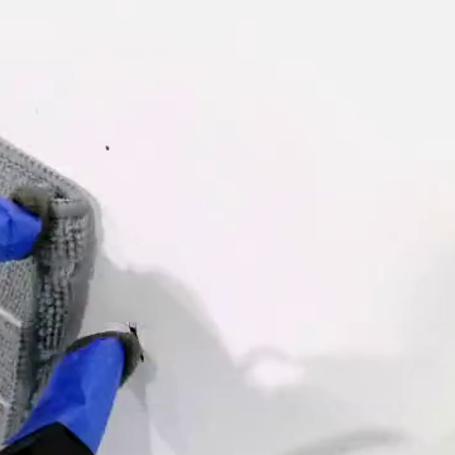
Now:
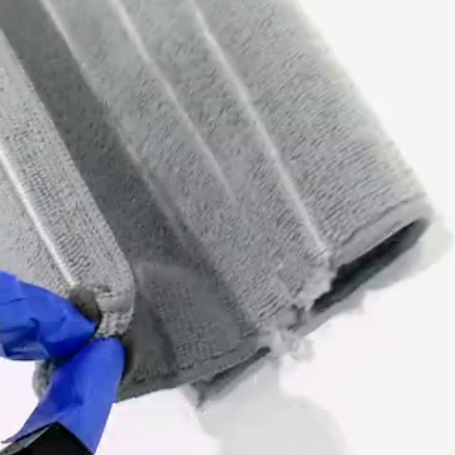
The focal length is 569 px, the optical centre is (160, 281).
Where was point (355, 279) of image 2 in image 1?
out of view
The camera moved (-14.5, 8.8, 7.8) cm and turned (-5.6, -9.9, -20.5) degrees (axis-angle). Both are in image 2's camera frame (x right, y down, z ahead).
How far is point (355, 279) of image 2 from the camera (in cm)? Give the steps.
Match in image 1: out of view, so can't triangulate
Depth by eye ≈ 15.8 cm
